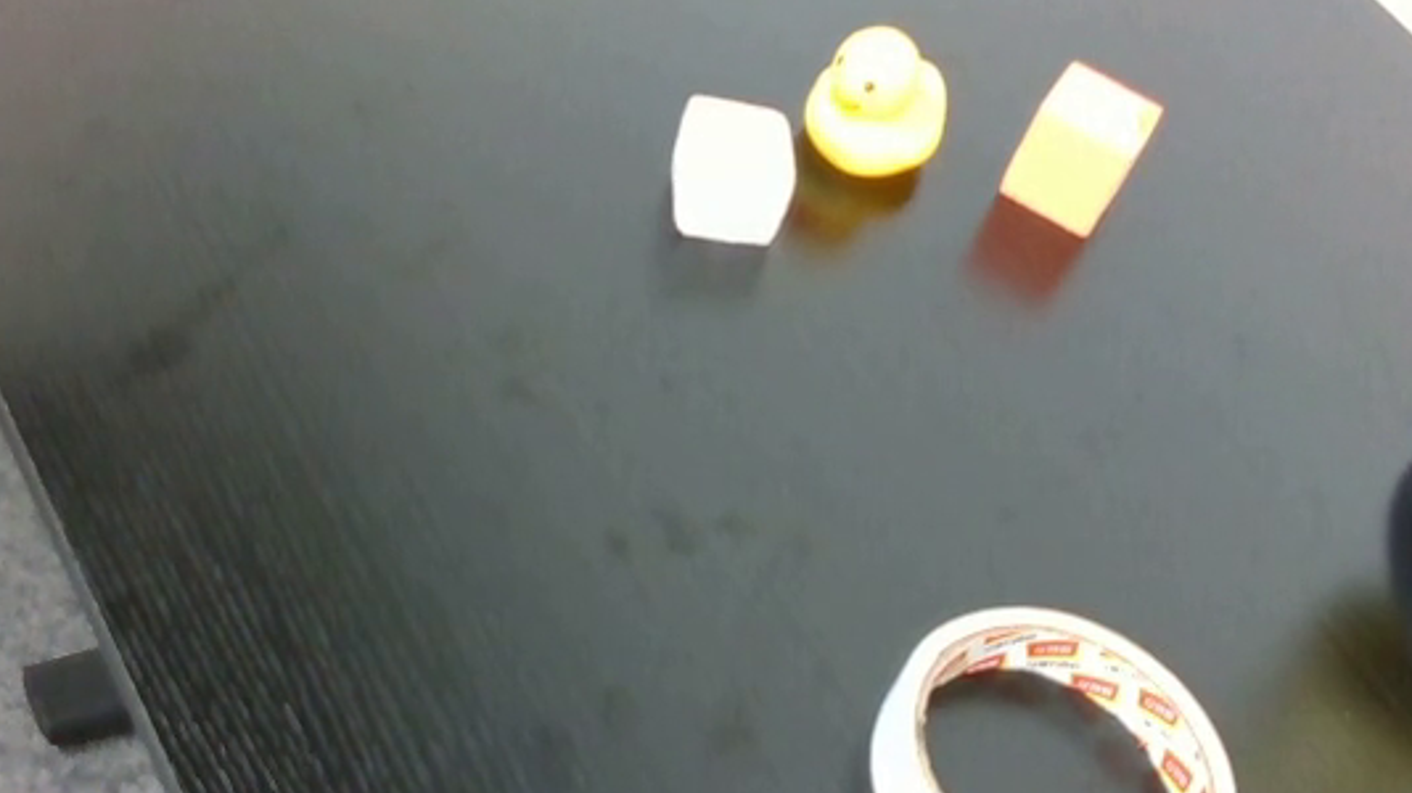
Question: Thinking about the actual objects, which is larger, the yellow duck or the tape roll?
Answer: The tape roll

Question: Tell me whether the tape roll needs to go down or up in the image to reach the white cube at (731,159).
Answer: Up

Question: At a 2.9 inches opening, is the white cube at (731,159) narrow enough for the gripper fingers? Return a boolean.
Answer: True

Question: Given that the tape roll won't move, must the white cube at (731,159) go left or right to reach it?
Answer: Right

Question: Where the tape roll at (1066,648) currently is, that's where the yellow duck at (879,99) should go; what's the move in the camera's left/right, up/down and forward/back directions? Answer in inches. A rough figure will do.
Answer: Right by 1 inch, down by 7 inches and back by 3 inches

